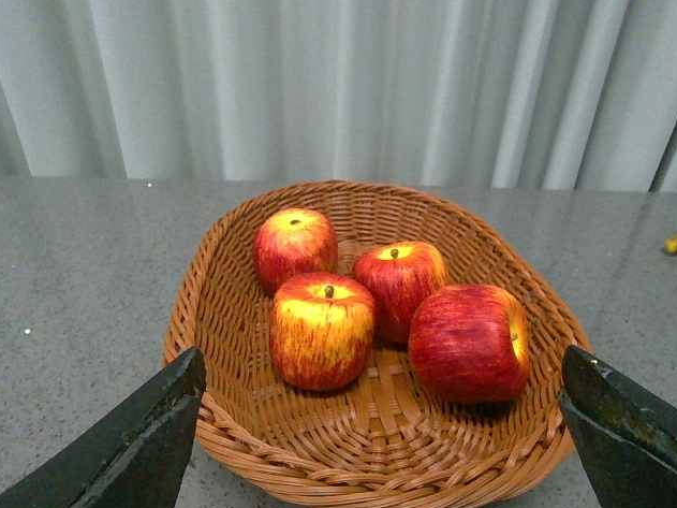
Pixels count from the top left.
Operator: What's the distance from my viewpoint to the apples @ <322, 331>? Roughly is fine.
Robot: Roughly 24 centimeters.
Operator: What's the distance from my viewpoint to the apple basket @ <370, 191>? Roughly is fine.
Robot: Roughly 45 centimeters.
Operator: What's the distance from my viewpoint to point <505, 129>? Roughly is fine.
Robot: Roughly 63 centimeters.
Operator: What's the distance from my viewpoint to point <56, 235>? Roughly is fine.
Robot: Roughly 49 centimeters.
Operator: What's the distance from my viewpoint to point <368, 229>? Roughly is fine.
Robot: Roughly 45 centimeters.
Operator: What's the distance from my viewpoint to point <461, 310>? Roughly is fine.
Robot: Roughly 23 centimeters.
